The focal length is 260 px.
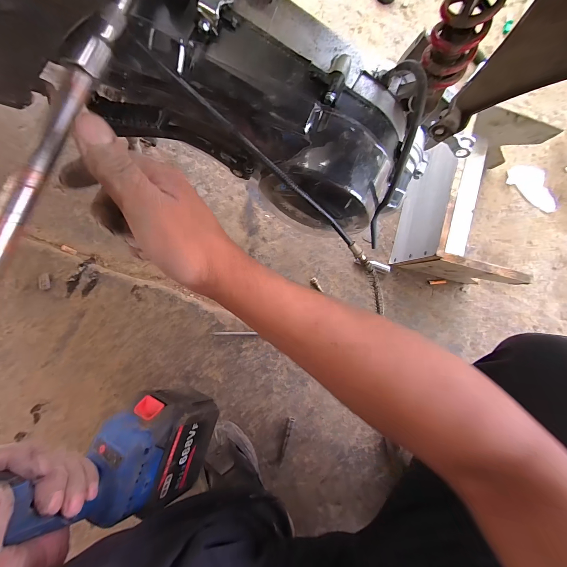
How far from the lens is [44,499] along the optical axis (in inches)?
7.71

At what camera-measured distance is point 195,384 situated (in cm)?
52.2

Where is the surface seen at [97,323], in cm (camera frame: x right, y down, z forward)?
(-37.1, 8.0, 51.6)

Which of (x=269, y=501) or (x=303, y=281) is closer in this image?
(x=269, y=501)

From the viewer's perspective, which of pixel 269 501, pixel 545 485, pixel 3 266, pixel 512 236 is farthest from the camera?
pixel 512 236

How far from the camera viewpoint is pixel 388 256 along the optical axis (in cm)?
59.9

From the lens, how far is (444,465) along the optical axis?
7.43 inches

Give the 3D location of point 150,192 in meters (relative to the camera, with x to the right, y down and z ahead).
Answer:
(-0.083, -0.057, 0.160)

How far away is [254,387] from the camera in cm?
53.3

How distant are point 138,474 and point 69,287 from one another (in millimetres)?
435

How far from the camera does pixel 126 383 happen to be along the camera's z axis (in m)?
0.517

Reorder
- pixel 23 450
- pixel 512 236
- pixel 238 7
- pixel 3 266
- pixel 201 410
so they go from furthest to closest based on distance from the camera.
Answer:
pixel 512 236
pixel 3 266
pixel 201 410
pixel 238 7
pixel 23 450

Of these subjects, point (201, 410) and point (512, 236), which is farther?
point (512, 236)

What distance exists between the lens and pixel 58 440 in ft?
1.612

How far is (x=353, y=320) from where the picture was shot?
0.192m

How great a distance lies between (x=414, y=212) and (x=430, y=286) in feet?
0.600

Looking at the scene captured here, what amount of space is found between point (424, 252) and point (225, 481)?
55.2 cm

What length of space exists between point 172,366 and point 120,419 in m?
0.252

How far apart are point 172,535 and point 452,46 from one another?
43.0 centimetres

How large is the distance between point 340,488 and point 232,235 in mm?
580

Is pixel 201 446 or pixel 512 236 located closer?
pixel 201 446

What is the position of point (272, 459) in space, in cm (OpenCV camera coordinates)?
(-2.2, 35.7, 52.2)

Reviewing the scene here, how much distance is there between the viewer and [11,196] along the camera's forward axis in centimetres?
15.8
